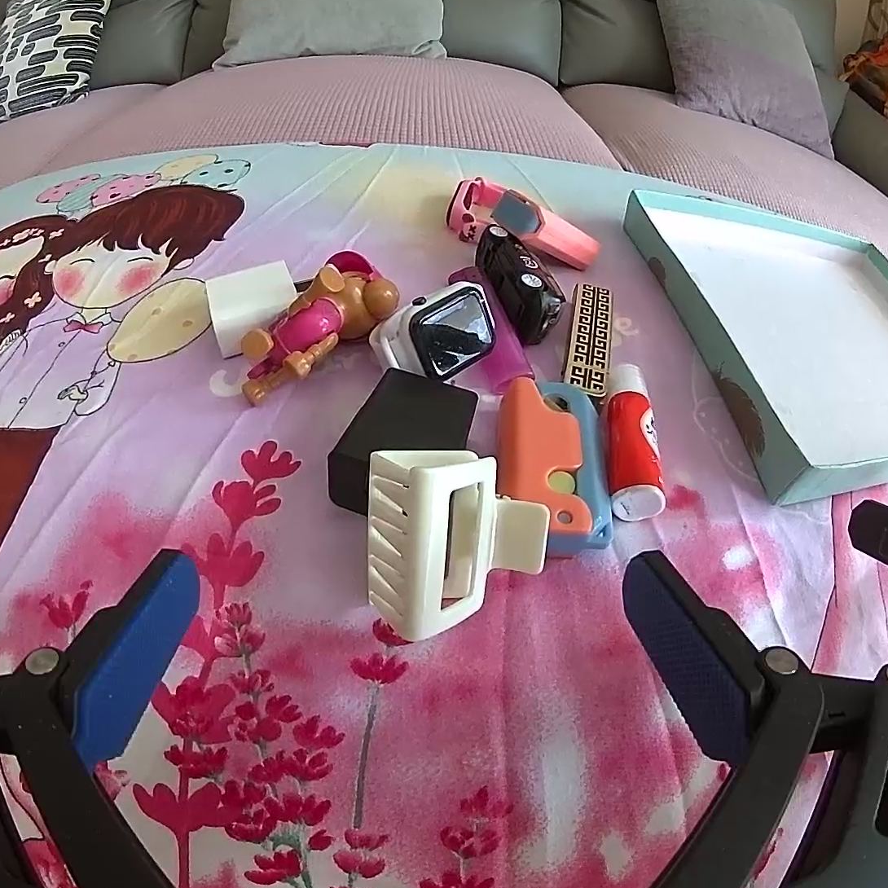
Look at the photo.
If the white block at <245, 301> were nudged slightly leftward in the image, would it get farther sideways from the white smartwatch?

yes

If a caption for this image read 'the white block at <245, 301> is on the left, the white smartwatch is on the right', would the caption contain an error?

no

